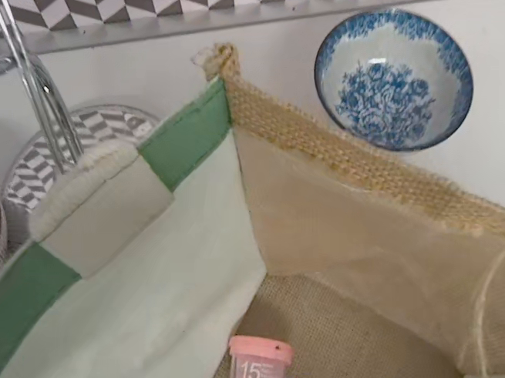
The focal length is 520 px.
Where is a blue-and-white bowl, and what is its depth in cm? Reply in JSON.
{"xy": [392, 73], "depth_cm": 45.9}
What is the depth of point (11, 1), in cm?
46.8
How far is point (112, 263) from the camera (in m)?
0.190
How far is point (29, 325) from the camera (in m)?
0.166
